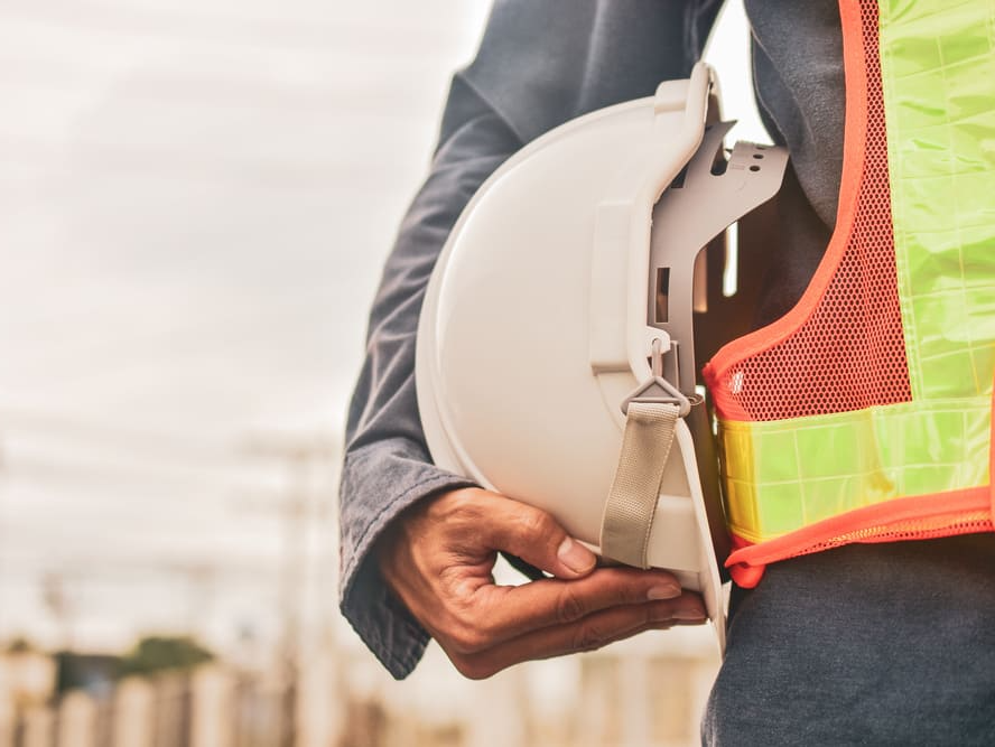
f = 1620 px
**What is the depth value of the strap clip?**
770 millimetres

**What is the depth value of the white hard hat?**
801 millimetres

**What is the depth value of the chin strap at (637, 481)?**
784 millimetres

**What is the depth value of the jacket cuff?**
885 millimetres

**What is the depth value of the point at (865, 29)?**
761 millimetres

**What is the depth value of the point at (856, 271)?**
740 millimetres

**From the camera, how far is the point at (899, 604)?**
727 millimetres

